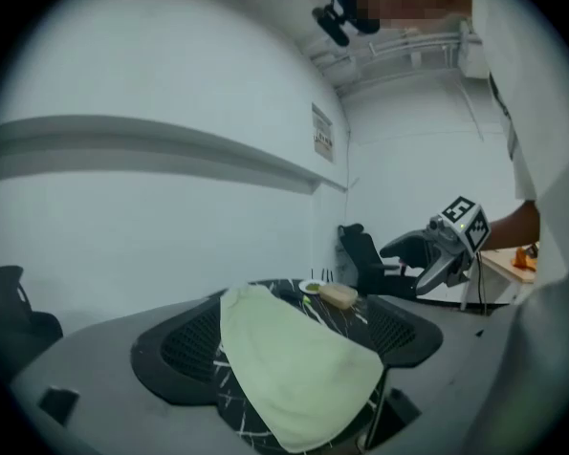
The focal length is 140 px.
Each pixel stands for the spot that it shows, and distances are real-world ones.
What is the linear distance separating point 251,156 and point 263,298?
2.526 ft

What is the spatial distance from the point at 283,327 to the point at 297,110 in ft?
4.523

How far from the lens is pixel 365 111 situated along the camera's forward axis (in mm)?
1548

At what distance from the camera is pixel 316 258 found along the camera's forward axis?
1416 mm

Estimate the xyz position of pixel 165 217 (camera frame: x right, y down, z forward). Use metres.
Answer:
(-0.518, -0.046, 0.539)

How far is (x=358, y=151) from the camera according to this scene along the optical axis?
65.84 inches

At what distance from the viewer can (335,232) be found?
1.593 meters

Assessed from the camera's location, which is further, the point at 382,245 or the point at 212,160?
the point at 382,245

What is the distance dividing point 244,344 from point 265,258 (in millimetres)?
628

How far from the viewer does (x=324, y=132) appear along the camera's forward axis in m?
1.353

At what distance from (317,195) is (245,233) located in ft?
2.734

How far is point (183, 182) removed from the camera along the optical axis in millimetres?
586

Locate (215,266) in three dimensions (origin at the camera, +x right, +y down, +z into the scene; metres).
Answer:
(-0.364, 0.202, 0.713)

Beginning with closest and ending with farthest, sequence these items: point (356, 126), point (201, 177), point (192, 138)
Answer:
point (192, 138) < point (201, 177) < point (356, 126)

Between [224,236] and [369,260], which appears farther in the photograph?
[369,260]

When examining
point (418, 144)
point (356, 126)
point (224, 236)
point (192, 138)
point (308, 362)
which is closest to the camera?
point (308, 362)

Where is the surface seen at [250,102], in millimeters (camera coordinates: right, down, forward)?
(-199, -684, 645)

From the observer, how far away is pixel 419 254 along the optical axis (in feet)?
0.713

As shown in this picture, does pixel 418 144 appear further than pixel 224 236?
Yes

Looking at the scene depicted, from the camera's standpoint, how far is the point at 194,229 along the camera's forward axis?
637 mm

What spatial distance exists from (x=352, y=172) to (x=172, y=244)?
1.995 m

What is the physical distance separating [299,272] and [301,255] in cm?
16.1

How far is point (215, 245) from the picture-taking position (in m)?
0.715
